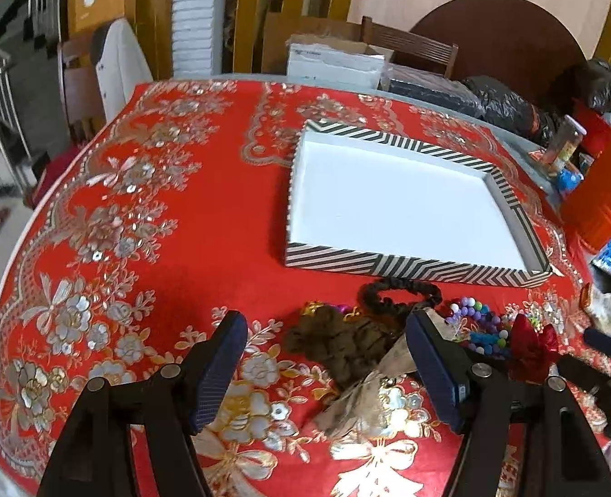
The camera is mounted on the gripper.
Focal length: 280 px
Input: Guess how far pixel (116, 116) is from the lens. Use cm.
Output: Approx. 41.6 centimeters
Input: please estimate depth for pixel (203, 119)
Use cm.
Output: Approx. 41.3 centimeters
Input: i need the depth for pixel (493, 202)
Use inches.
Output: Approx. 14.5 inches
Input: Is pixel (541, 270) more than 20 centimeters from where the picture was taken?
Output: Yes
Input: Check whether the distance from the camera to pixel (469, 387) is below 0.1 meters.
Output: Yes
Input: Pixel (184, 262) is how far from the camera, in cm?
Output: Approx. 24.8 centimeters
